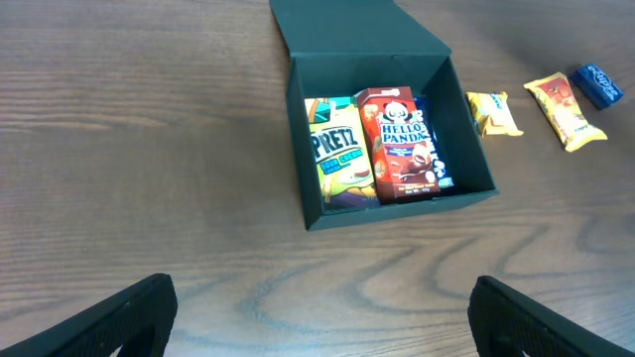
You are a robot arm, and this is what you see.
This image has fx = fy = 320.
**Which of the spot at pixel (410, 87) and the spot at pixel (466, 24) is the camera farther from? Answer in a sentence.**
Of the spot at pixel (410, 87) and the spot at pixel (466, 24), the camera is farther from the spot at pixel (466, 24).

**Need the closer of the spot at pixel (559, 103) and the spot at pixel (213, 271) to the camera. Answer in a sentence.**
In the comparison between the spot at pixel (559, 103) and the spot at pixel (213, 271), the closer to the camera is the spot at pixel (213, 271).

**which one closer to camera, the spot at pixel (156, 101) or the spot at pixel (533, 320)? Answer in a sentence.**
In this photo, of the spot at pixel (156, 101) and the spot at pixel (533, 320), the one closer to the camera is the spot at pixel (533, 320).

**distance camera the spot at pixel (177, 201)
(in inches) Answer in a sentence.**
The spot at pixel (177, 201) has a depth from the camera of 14.0 in.

